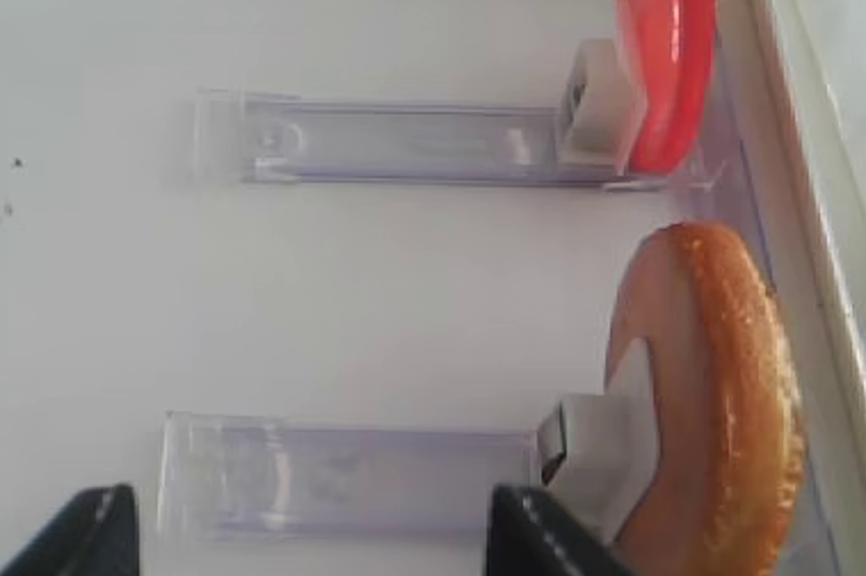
(1) From the tips of the fingers, how far is it to the white clip at (604, 106)? Measure in cm.
Solution: It measures 26.7 centimetres.
